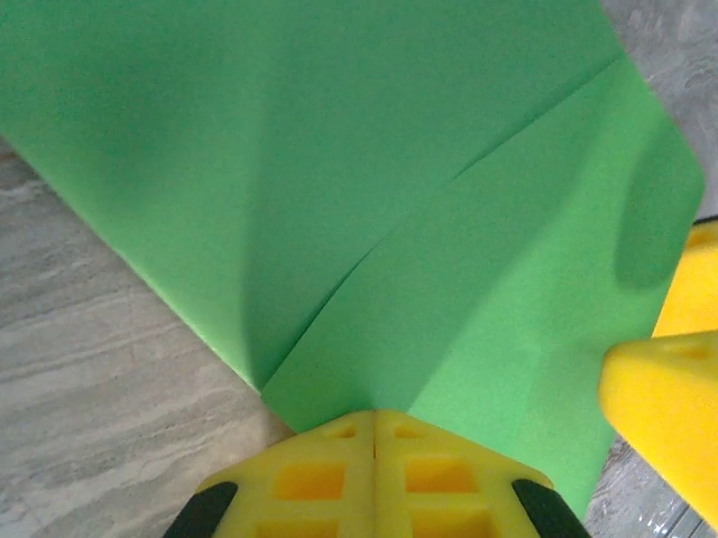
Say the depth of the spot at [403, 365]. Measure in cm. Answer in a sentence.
The range from the camera to the spot at [403, 365] is 9.2 cm.

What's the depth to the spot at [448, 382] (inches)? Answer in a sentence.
The depth of the spot at [448, 382] is 3.9 in.

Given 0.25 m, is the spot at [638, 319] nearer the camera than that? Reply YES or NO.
YES

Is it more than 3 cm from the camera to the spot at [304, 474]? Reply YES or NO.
YES

